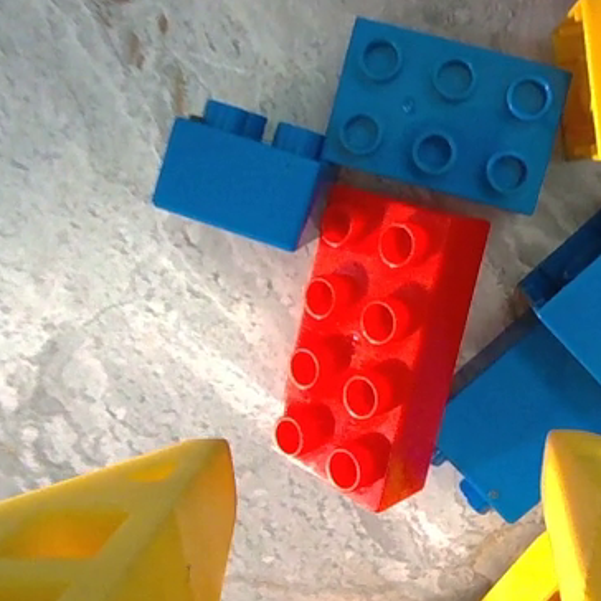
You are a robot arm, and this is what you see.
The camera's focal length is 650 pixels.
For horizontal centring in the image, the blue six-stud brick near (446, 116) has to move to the left.
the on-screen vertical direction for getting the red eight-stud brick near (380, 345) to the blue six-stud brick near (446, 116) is up
